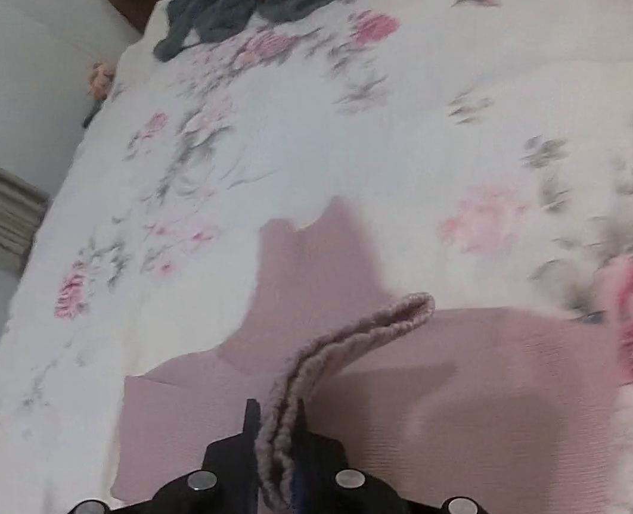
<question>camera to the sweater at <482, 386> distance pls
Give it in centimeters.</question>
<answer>22.2 cm</answer>
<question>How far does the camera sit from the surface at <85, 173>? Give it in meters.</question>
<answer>0.840 m</answer>
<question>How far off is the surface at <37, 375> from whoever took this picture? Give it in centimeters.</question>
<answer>51.0 cm</answer>
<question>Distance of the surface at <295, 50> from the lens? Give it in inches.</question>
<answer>23.5 in</answer>
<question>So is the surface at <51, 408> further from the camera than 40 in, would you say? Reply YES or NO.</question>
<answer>NO</answer>
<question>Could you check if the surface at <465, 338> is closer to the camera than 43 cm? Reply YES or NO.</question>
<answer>YES</answer>
